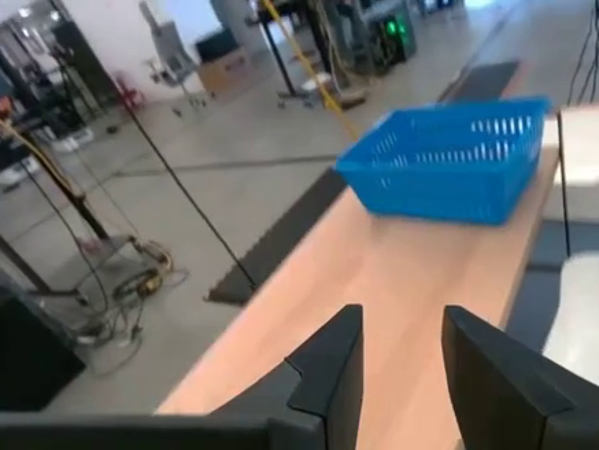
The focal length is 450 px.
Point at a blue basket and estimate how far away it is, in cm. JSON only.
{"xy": [481, 150], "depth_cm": 42.2}
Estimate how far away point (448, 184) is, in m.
0.333
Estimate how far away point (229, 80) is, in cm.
553.9
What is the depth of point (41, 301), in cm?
262.9
